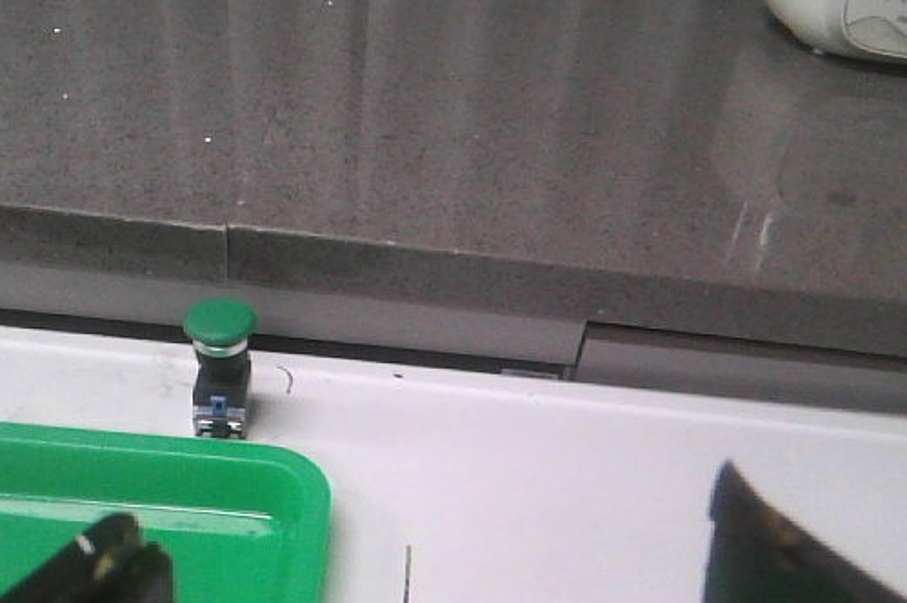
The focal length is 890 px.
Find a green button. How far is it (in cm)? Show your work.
Location: (215, 320)
Edge pixels: (186, 323), (255, 323)
Size in the image = 255 − 186 = 69 px
Actual size ≈ 3.6 cm
Distance = focal length × actual size ÷ size in the image = 890 × 3.6 ÷ 69 = 46.4 cm
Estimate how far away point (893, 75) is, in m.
0.868
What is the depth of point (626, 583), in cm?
46.0
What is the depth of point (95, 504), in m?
0.464
